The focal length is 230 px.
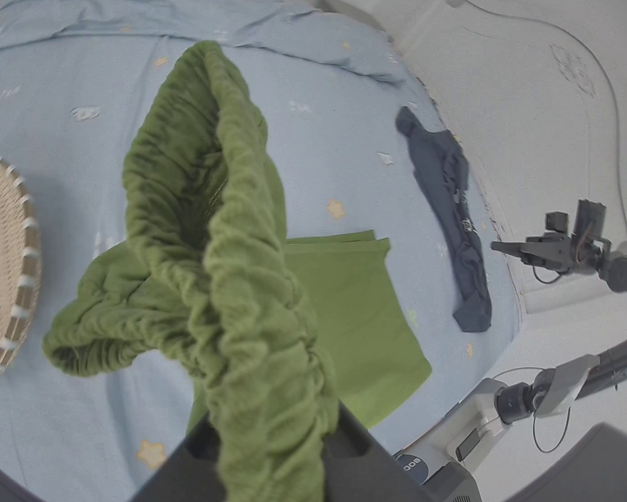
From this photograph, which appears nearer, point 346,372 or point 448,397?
point 346,372

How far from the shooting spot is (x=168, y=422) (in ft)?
0.620

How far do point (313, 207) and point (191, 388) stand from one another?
1.002 feet

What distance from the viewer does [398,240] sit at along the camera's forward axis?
45.2 cm

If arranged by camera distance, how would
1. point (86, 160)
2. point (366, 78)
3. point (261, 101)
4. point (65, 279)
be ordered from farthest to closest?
point (366, 78) → point (261, 101) → point (86, 160) → point (65, 279)

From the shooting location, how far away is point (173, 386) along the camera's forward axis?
205 millimetres

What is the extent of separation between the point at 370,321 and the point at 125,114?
1.646ft

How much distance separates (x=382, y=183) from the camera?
0.486 m

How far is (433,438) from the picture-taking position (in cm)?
34.9

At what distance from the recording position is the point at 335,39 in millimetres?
550

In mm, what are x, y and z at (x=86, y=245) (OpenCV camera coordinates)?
(-258, -6, 193)

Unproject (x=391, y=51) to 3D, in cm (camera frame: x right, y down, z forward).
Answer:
(31.9, -74.0, 70.6)

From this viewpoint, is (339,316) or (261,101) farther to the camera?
(261,101)

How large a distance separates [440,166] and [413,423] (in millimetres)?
656

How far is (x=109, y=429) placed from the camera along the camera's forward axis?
0.151 meters

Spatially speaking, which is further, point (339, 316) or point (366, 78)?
point (366, 78)

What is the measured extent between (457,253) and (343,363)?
39.5 centimetres

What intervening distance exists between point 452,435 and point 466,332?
0.742 feet

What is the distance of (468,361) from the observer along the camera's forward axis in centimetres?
46.7

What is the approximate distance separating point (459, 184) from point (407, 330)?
0.517 metres

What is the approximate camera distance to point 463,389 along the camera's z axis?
1.429 ft

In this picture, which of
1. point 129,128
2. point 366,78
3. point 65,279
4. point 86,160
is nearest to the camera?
point 65,279

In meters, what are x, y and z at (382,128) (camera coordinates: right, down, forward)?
(0.189, -0.320, 0.573)
